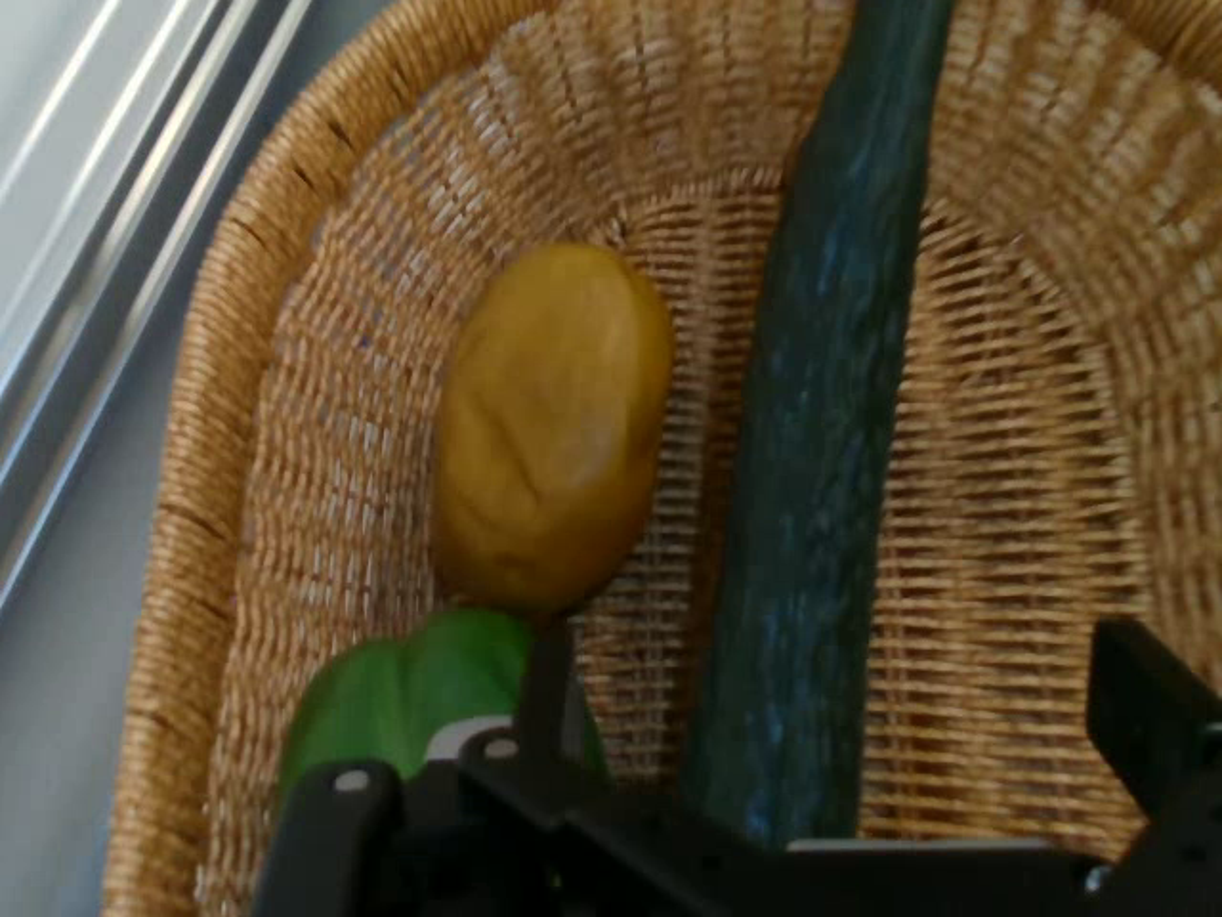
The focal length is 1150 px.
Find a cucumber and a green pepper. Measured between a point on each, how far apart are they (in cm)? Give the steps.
Cucumber: at (821, 423), depth ≈ 24.4 cm
Green pepper: at (411, 698), depth ≈ 23.4 cm
Gap across the image ≈ 10.2 cm
Depth gap = 24.4 - 23.4 = 1.0 cm
Straight-line distance = sqrt(gap across the image^2 + depth gap^2) = sqrt(10.2^2 + 1.0^2) = 10.2 cm
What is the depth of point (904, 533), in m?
0.289
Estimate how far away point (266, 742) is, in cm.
26.2
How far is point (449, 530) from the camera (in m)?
0.266
